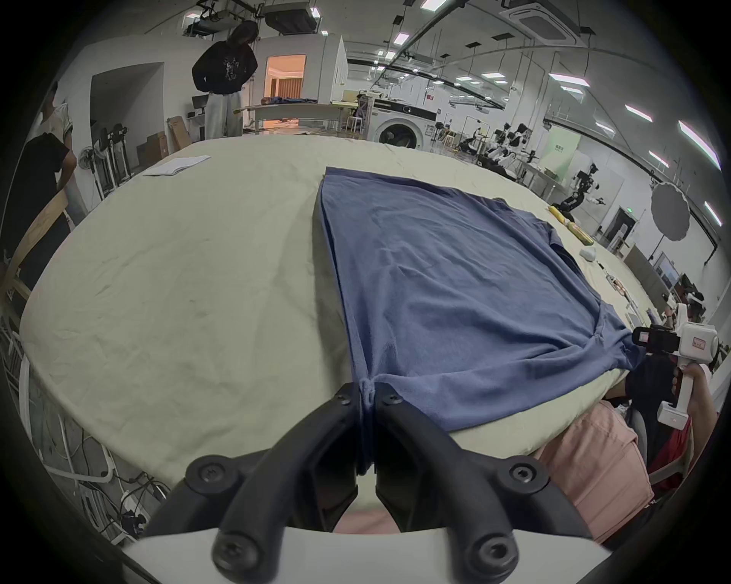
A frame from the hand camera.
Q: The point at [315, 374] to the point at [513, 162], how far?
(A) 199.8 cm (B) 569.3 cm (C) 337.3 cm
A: (B) 569.3 cm
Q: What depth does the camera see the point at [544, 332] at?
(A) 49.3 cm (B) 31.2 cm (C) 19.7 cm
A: (C) 19.7 cm
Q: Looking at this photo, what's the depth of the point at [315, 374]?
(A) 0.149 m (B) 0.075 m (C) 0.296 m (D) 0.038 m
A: (A) 0.149 m
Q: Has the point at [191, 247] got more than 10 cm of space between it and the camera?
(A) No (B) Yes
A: (B) Yes
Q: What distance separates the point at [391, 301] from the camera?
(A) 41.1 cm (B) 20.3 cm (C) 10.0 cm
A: (B) 20.3 cm
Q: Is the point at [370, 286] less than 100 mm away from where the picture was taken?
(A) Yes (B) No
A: (B) No
